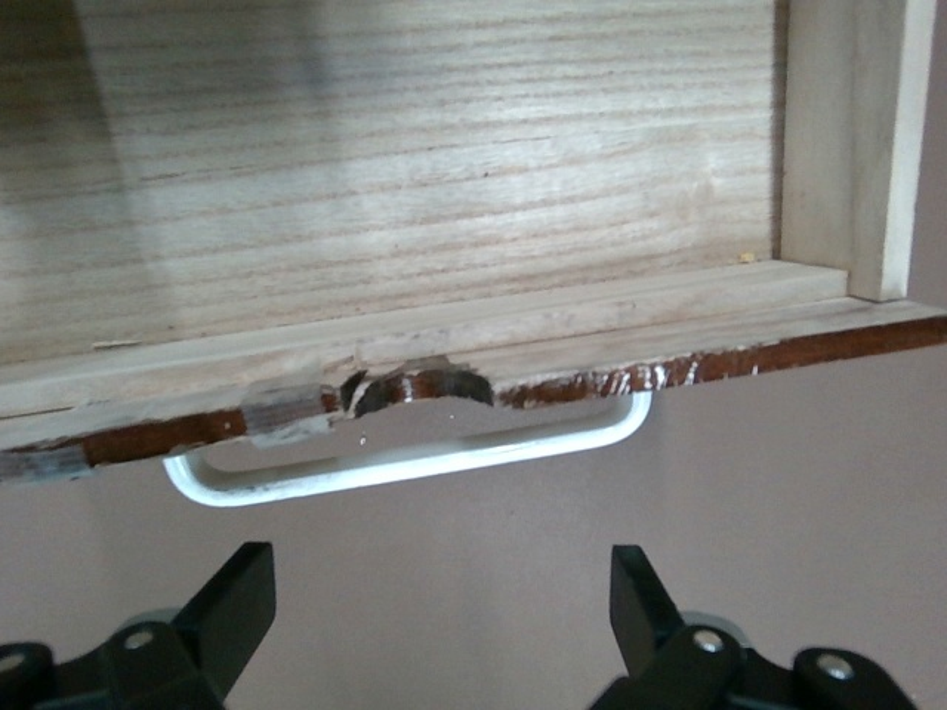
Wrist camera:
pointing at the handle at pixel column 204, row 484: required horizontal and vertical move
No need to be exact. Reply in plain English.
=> The sideways and vertical offset from the gripper's axis to the handle at pixel column 204, row 484 is 8 cm to the left and 2 cm up.
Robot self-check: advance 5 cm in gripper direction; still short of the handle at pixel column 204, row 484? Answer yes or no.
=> No.
